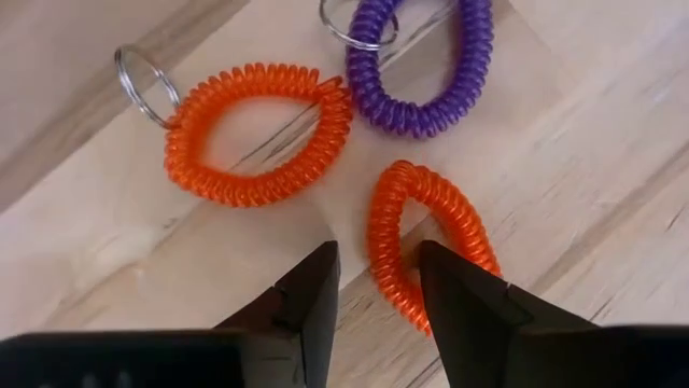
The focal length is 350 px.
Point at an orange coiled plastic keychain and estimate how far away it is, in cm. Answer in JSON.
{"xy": [407, 181], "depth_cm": 9.6}
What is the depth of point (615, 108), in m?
0.10
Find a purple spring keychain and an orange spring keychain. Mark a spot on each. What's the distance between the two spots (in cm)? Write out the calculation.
Purple spring keychain: pixel (403, 118), depth ≈ 9.6 cm
Orange spring keychain: pixel (281, 80), depth ≈ 9.4 cm
Gap in the image plane ≈ 3.4 cm
Depth gap = 9.6 - 9.4 = 0.2 cm
Straight-line distance = sqrt(gap in the image plane^2 + depth gap^2) = sqrt(3.4^2 + 0.2^2) = 3.4 cm
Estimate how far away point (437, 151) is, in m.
0.10
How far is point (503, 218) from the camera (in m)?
0.10
